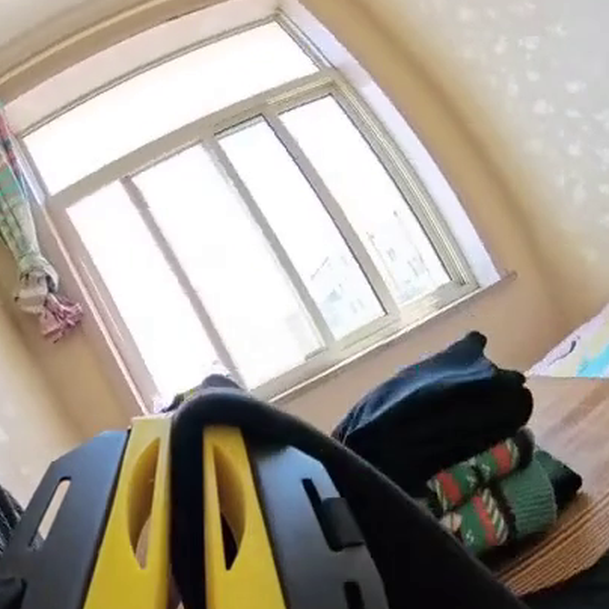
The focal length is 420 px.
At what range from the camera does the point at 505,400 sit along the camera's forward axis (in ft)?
2.394

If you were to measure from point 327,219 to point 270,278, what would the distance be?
1.453ft

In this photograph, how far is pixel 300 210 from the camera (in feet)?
7.472

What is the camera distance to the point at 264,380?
6.684ft

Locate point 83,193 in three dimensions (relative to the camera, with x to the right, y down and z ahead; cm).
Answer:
(-116.4, -67.6, 215.8)

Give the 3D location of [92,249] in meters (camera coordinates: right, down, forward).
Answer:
(-1.092, -0.340, 2.098)

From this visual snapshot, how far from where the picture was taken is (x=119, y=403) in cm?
180.2

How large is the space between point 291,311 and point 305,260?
27.4cm

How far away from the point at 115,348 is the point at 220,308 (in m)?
0.557

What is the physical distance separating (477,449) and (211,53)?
8.777ft

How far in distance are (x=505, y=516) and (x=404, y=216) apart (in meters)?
1.916

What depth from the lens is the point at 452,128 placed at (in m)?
2.238

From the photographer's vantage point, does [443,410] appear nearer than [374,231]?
Yes

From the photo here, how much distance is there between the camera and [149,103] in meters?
2.355

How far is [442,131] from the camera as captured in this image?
7.318 feet

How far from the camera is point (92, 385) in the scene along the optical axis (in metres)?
1.796

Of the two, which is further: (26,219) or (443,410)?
(26,219)

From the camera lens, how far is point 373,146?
7.922 ft

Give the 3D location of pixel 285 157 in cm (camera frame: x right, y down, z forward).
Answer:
(-7.3, -80.7, 235.3)

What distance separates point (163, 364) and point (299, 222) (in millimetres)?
1005

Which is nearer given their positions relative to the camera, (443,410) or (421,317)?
(443,410)
